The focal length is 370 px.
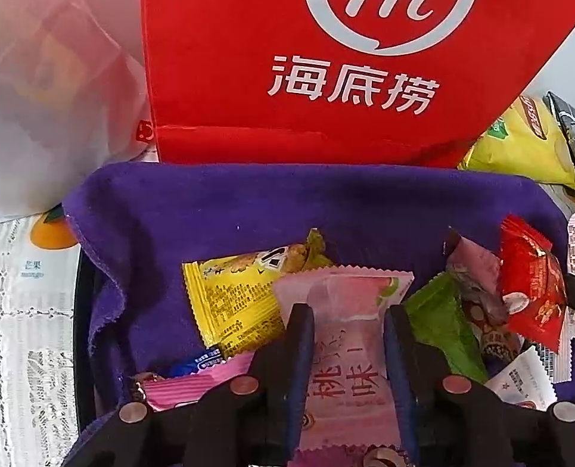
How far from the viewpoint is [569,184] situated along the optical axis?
0.30m

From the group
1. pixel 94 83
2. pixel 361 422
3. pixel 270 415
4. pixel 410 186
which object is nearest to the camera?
pixel 270 415

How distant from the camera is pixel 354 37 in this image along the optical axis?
0.16m

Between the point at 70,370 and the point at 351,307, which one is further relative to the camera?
the point at 70,370

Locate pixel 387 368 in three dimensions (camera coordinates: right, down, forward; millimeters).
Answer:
(30, 42, 105)

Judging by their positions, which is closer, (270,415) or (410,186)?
(270,415)

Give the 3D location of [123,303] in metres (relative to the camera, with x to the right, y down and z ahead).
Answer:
(-0.081, 0.034, 0.163)

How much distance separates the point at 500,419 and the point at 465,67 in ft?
0.59

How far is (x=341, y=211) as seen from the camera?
0.24 metres

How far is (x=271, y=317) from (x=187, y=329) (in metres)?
0.06

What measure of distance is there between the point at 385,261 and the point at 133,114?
199 millimetres

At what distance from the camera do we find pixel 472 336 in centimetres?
17.0

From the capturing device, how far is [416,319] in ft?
0.60

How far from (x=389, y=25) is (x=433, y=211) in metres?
0.14

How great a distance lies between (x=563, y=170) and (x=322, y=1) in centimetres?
30.7

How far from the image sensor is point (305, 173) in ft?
0.71

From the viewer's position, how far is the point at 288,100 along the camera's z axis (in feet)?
0.63

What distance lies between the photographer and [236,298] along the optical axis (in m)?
0.17

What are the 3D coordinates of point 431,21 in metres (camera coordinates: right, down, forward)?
(0.066, -0.104, 0.146)

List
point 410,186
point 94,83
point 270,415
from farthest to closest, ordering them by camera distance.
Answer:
point 410,186 > point 94,83 > point 270,415

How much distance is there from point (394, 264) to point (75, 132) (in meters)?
0.21

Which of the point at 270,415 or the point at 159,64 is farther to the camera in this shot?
the point at 159,64

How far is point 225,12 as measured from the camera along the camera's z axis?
14.0 centimetres
